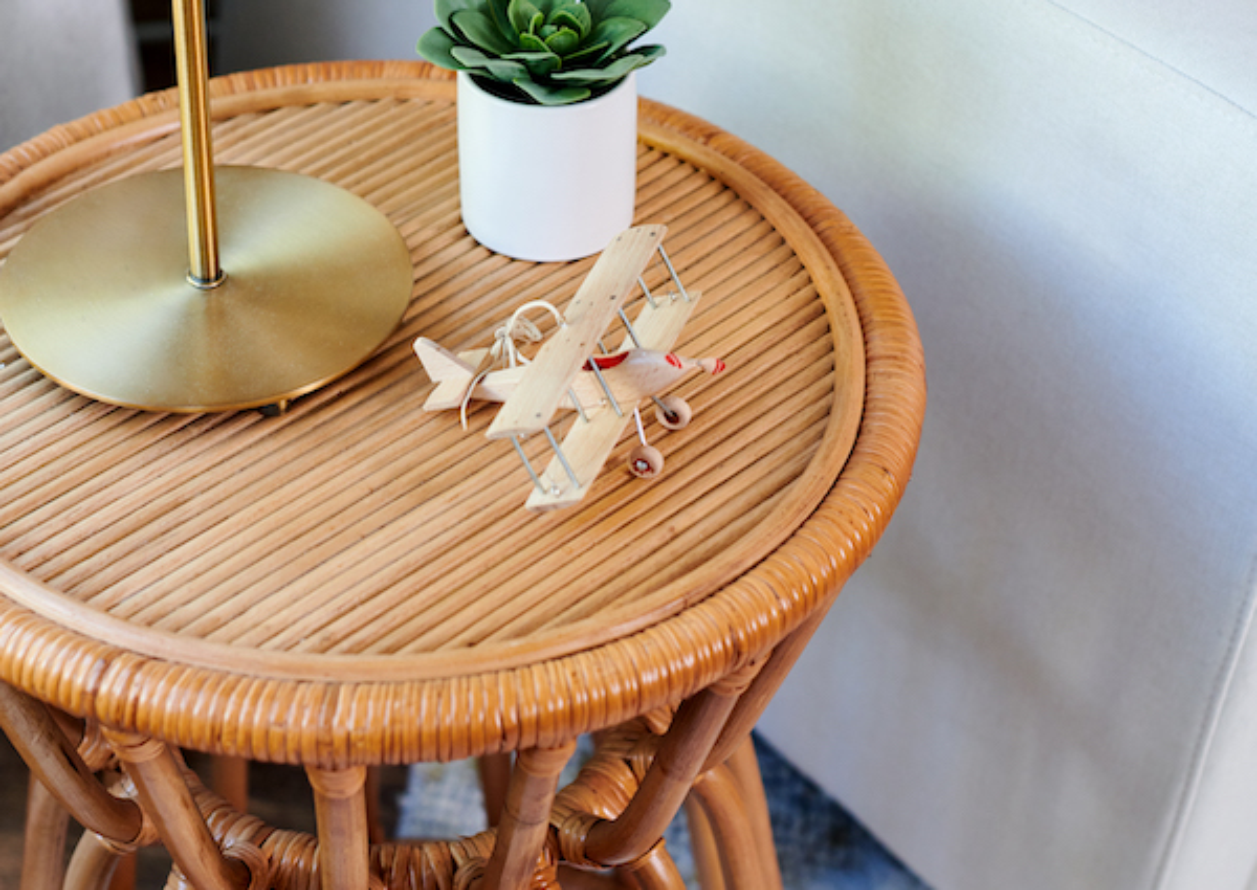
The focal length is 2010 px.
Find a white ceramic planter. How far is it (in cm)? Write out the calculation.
Position in the image: (547, 172)
Opposite edges: (459, 172), (635, 170)
Apparent span = √((635 - 459)² + (172 - 170)²) = 176 px
Real span ≈ 9.8 cm
Depth = focal length · real span / apparent span = 2010 · 9.8 / 176 = 111.9 cm
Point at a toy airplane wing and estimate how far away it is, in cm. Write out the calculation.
Position in the image: (577, 334)
Opposite edges: (497, 438), (656, 225)
Apparent span = √((656 - 497)² + (438 - 225)²) = 266 px
Real span ≈ 13.4 cm
Depth = focal length · real span / apparent span = 2010 · 13.4 / 266 = 101.3 cm
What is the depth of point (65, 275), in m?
1.094
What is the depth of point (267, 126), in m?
1.244
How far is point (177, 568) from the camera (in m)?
0.975
